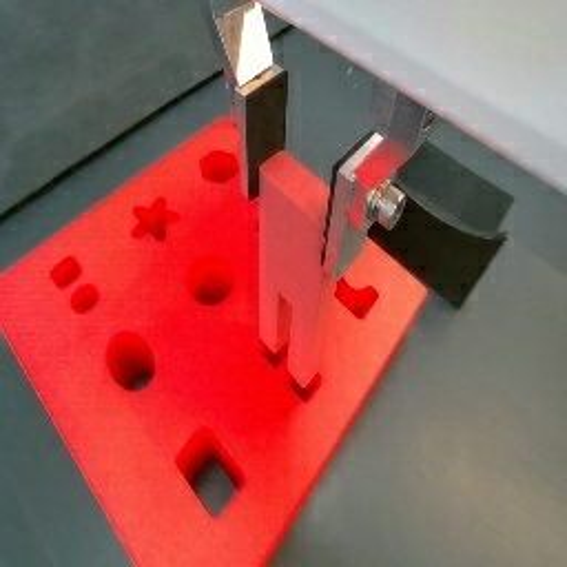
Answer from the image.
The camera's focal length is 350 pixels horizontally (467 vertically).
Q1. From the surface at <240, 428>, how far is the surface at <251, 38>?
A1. ~15.4 cm

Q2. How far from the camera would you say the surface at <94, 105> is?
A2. ~37.3 cm

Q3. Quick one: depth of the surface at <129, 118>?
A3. ~39.7 cm

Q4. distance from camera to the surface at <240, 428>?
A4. ~20.5 cm

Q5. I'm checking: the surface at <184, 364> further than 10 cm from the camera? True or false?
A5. True

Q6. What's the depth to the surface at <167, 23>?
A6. ~41.0 cm

